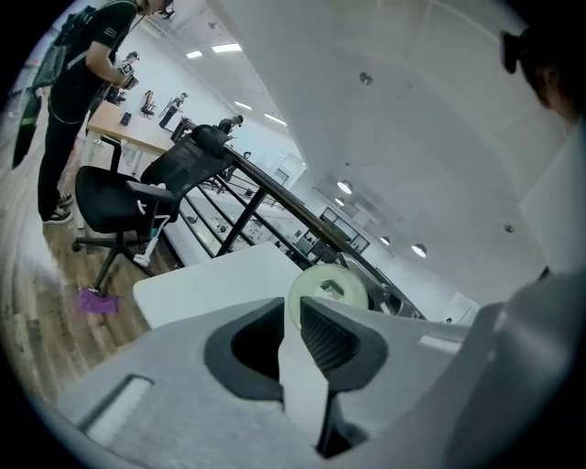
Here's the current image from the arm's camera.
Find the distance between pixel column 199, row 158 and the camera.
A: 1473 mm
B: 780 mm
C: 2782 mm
B
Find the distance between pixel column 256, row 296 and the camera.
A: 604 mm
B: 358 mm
B
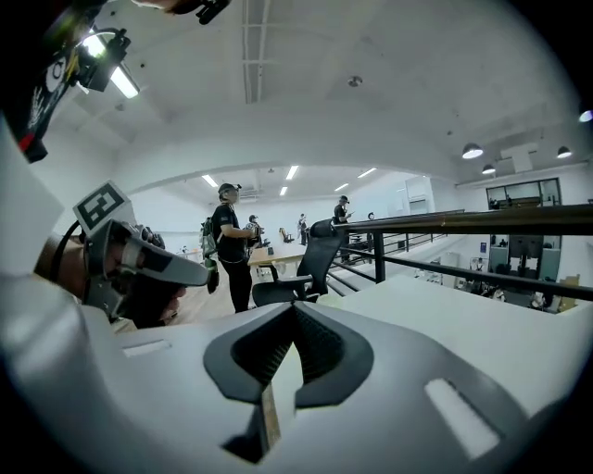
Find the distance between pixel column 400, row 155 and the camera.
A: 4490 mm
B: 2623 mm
B
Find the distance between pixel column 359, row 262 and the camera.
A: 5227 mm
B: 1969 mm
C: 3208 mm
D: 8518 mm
C
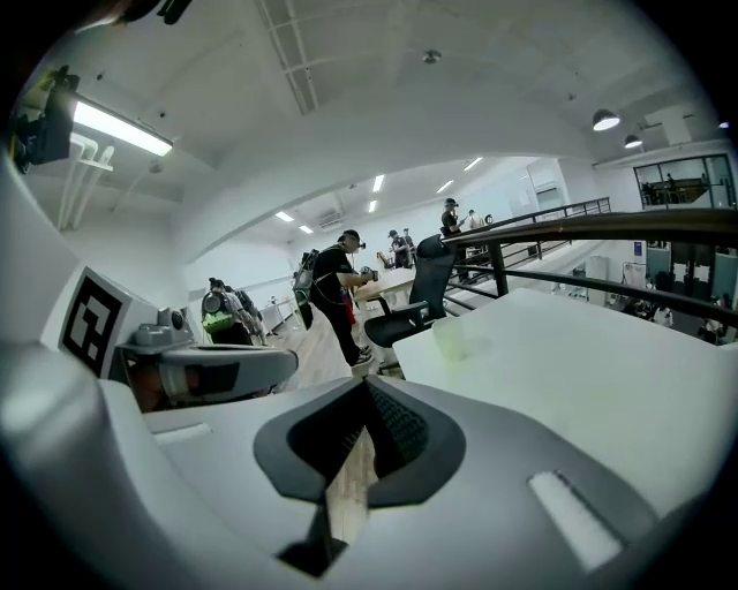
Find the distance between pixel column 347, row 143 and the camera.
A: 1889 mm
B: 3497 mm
A
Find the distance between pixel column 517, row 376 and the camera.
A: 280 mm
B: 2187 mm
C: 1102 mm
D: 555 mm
A
